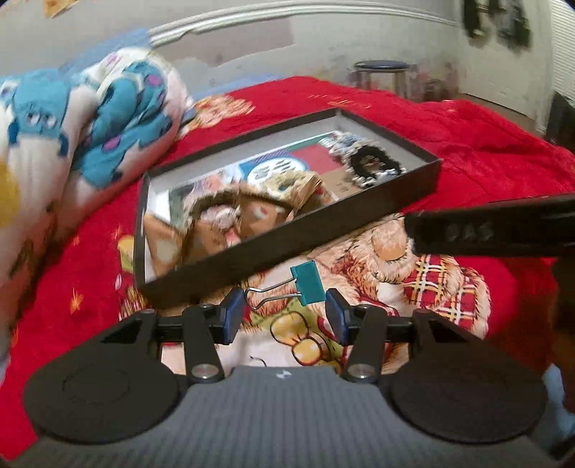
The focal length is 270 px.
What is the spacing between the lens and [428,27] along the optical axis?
5.149 ft

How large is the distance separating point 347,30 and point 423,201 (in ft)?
5.283

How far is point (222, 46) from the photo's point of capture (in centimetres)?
105.2

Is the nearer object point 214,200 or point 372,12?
point 214,200

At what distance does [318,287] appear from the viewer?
15.9cm

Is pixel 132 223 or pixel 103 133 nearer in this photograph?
pixel 132 223

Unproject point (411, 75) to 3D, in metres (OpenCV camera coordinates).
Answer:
(1.035, -1.245, 1.745)

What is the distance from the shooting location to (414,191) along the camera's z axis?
251 millimetres

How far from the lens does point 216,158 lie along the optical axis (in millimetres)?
373

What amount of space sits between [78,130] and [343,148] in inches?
16.26

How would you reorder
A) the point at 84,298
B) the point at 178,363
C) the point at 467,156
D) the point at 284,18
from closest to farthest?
the point at 178,363
the point at 84,298
the point at 467,156
the point at 284,18

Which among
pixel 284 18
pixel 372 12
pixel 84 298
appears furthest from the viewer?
pixel 372 12

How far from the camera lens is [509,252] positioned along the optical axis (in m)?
0.074

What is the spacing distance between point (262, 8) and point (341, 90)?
35.05 inches

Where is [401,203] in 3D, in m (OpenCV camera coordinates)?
(0.119, -0.026, 0.253)

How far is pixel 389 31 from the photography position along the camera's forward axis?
143.0 cm

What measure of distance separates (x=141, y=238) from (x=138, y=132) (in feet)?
0.844

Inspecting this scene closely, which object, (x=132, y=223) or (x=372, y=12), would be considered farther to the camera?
(x=372, y=12)

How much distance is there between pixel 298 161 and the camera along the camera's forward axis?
1.154 feet

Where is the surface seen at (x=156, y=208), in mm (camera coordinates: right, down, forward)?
(-170, -27, 327)

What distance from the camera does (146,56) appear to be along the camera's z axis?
42.3 centimetres

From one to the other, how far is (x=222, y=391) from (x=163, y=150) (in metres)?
0.501

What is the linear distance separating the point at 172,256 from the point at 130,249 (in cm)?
9.6
